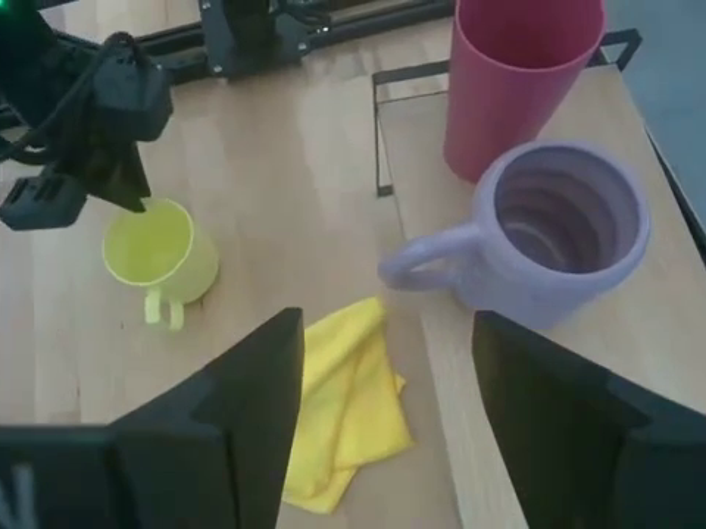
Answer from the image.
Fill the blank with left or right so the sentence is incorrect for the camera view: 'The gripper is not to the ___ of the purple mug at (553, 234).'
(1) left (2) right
(1) left
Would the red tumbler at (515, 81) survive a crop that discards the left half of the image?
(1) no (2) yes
(2) yes
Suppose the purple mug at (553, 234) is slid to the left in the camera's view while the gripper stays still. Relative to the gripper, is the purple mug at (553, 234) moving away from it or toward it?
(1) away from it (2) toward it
(2) toward it
